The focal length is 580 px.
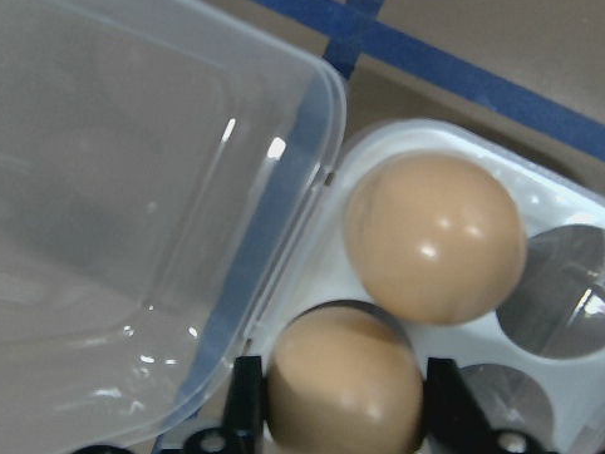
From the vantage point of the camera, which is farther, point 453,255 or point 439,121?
point 439,121

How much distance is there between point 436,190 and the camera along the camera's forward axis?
0.403 feet

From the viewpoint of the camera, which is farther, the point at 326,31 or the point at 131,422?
the point at 131,422

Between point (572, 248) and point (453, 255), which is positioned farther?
point (572, 248)

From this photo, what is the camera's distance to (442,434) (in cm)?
13.2

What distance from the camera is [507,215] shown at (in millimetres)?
123

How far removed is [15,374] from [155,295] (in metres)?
0.054

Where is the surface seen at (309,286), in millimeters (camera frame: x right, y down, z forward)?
(2, 16, 156)

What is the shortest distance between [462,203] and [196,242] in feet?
0.304

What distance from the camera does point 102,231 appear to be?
18.0 centimetres

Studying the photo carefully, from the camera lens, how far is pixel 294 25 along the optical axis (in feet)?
0.555

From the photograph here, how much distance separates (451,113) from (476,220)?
0.217 feet

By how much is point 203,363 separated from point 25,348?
2.29 inches

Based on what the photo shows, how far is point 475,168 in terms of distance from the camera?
0.417ft

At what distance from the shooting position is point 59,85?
0.167 meters

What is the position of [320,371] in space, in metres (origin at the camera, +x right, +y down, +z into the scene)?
(0.004, 0.034, 0.139)

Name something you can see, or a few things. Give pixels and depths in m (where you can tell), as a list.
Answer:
- brown egg (344, 386): 0.136 m
- clear egg tray (585, 205)

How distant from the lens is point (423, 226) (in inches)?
4.82
